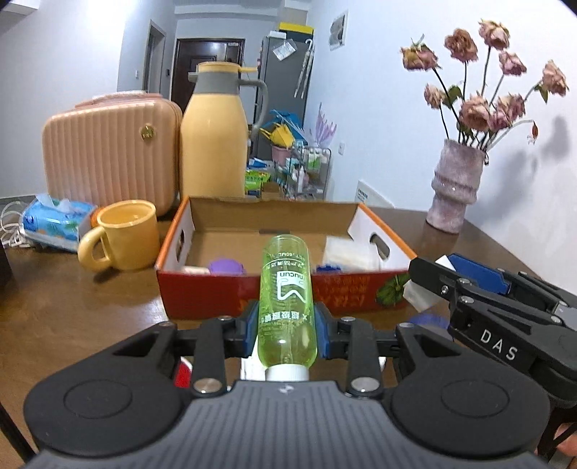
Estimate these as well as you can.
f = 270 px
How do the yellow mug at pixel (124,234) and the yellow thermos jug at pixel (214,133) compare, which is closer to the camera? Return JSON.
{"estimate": "yellow mug"}

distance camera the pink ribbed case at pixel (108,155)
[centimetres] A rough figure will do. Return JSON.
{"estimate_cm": 41}

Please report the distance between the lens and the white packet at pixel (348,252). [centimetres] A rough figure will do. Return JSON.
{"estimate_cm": 40}

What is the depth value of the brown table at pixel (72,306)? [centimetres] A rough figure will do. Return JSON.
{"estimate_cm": 27}

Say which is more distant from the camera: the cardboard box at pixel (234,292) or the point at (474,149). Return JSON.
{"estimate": "point at (474,149)"}

